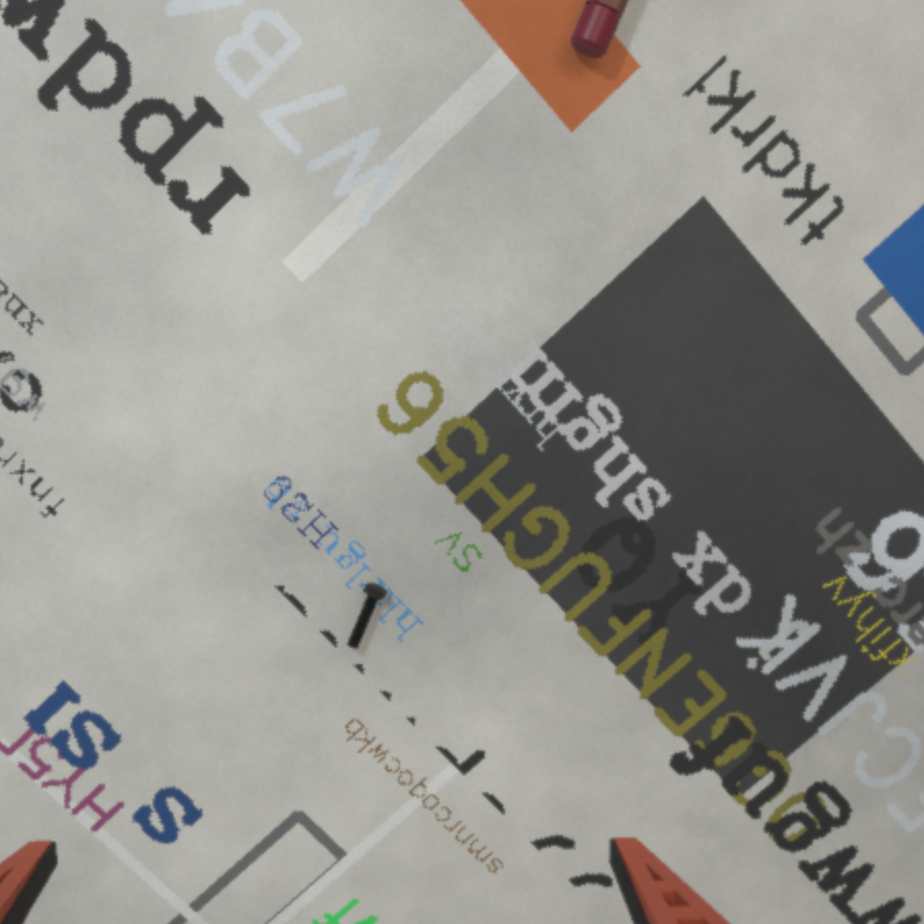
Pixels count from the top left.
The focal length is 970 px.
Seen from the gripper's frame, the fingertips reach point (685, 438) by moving 0.100 m to the right, 0.046 m up and 0.156 m forward.
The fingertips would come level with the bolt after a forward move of 0.148 m.
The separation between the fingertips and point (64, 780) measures 0.189 m.
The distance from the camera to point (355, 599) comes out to 0.308 m.
